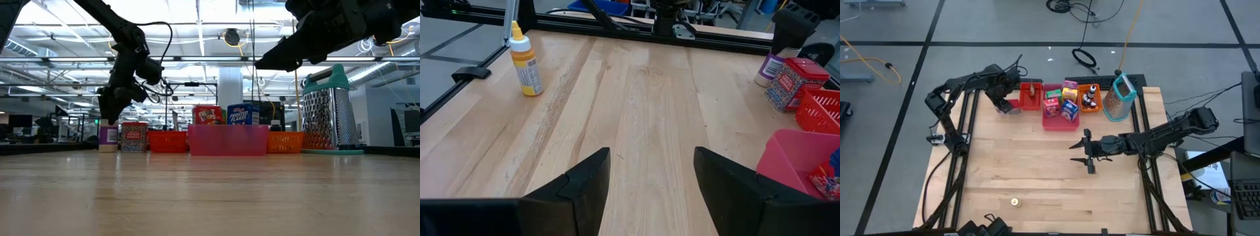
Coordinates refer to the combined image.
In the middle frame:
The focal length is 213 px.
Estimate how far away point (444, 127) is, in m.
0.300
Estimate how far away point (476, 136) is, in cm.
29.4
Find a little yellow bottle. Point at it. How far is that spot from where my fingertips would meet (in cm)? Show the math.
Where the fingertips would meet: pixel (652, 156), depth ≈ 10.9 cm
Little yellow bottle: pixel (525, 62), depth ≈ 32.3 cm
Ahead = object depth - fingertip depth = 32.3 - 10.9 = 21.4 cm
Right of the fingertips ≈ -17.2 cm
Down from the fingertips ≈ -10.6 cm
Total distance = √(ahead² + right² + down²) = √(21.4² + (-17.2)² + (-10.6)²) = 29.4 cm
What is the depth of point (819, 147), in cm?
26.0
